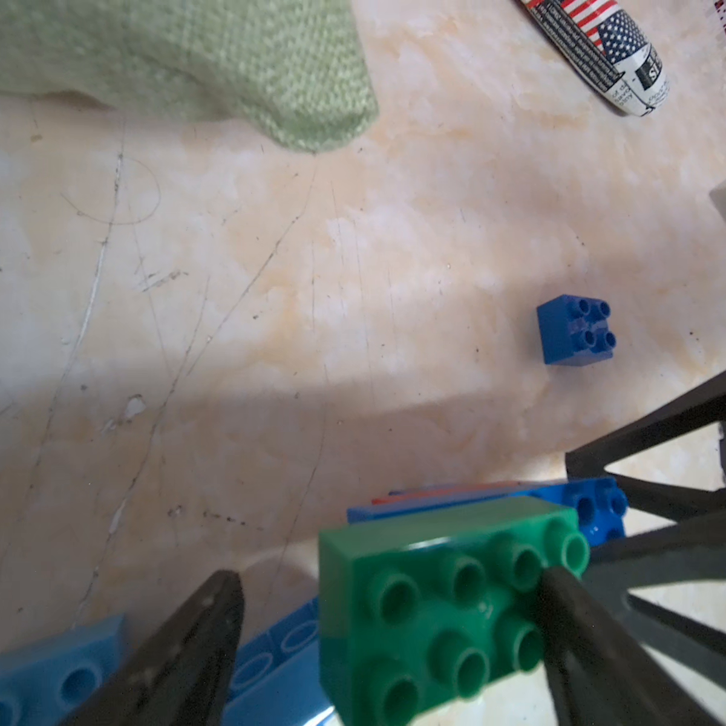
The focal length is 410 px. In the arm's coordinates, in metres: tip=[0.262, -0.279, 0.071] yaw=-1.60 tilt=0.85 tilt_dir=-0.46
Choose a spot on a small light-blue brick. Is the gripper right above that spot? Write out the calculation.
Small light-blue brick: pixel (39, 679)
Where the gripper would land: (386, 589)
Gap right in the image ≈ -0.072 m
Gap up in the image ≈ -0.020 m
Image right, in the arm's axes = (cos(yaw), sin(yaw)) = (cos(-1.60), sin(-1.60)) = (-0.029, -1.000)
Image up, in the arm's axes = (-sin(yaw), cos(yaw)) = (1.000, -0.029)
Move = gap right × image right + gap up × image up = -0.072 × (-0.029, -1.000) + (-0.020) × (1.000, -0.029) = (-0.018, 0.073) m
Target = tip + move = (0.262, -0.279) + (-0.018, 0.073) = (0.244, -0.206) m
Distance to move = √((-0.018)² + 0.073²) = 0.075 m
Lined up (within 0.02 m)? 0.075 ≥ 0.02, so no
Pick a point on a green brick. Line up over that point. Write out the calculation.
Green brick: pixel (430, 578)
Where the gripper would land: (386, 589)
Gap right in the image ≈ 0.000 m
Gap up in the image ≈ 0.006 m
Image right, in the arm's axes = (cos(yaw), sin(yaw)) = (cos(-1.60), sin(-1.60)) = (-0.029, -1.000)
Image up, in the arm's axes = (-sin(yaw), cos(yaw)) = (1.000, -0.029)
Move = gap right × image right + gap up × image up = 0.000 × (-0.029, -1.000) + 0.006 × (1.000, -0.029) = (0.006, 0.000) m
Target = tip + move = (0.262, -0.279) + (0.006, 0.000) = (0.268, -0.279) m
Distance to move = √(0.006² + 0.000²) = 0.006 m
Lined up already (within 0.02 m)? 0.006 < 0.02, so yes
